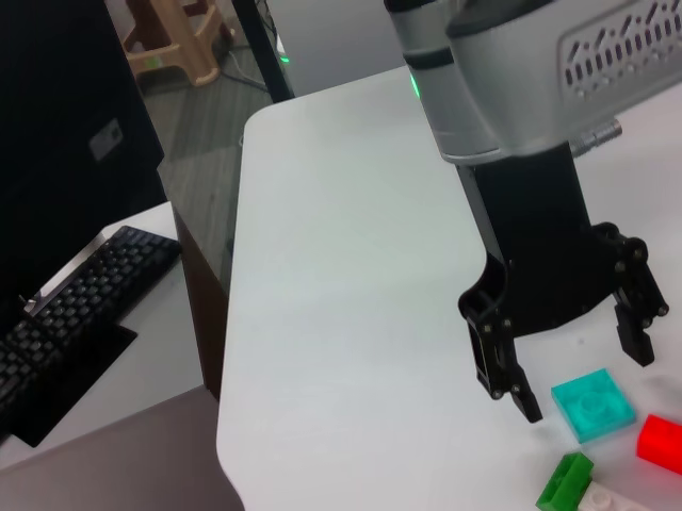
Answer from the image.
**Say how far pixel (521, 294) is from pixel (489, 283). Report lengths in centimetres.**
2.1cm

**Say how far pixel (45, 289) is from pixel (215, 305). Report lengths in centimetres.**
22.3cm

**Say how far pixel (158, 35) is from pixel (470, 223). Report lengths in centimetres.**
208.1cm

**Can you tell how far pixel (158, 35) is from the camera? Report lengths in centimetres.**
226.0cm

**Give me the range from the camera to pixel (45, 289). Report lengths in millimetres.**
844mm

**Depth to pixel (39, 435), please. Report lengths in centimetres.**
70.4cm

